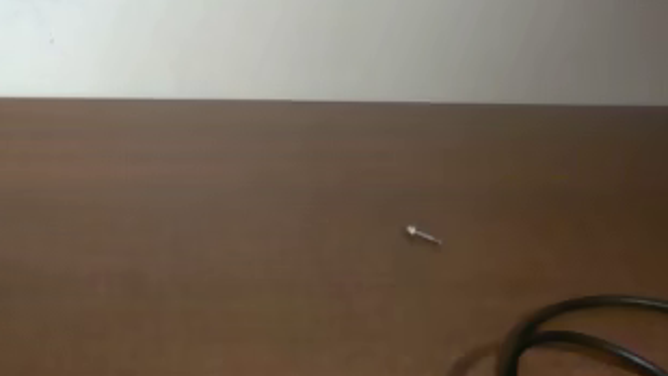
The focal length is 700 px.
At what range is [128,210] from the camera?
0.45 m

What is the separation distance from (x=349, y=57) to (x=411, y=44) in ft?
0.18

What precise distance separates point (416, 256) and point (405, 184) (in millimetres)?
90

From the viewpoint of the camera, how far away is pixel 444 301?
410mm

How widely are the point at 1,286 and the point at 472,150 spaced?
37.9 centimetres

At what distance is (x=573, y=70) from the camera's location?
0.69 meters

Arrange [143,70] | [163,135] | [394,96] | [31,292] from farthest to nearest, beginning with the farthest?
[394,96] → [143,70] → [163,135] → [31,292]

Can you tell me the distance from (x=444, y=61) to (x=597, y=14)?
0.14 metres

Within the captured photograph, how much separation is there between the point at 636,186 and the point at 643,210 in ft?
0.13

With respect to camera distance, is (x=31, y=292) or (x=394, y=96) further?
(x=394, y=96)

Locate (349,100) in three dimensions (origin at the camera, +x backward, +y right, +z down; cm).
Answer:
(-65.7, 1.1, -8.0)

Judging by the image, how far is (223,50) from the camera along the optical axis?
604mm

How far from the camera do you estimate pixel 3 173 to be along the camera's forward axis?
47.0 centimetres

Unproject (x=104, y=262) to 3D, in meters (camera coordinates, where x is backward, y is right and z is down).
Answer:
(-0.396, -0.134, 0.044)

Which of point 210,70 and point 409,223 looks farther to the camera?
point 210,70

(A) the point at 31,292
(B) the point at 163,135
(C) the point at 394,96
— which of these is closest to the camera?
(A) the point at 31,292

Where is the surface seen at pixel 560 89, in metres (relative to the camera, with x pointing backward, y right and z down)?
(-0.697, 0.207, -0.092)

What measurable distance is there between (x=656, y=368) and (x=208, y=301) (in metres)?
0.23

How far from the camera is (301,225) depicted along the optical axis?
0.46 m

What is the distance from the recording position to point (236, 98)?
630mm

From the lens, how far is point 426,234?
1.544ft

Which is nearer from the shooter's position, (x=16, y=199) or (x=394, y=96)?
(x=16, y=199)

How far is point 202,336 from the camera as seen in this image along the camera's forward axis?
35.5cm
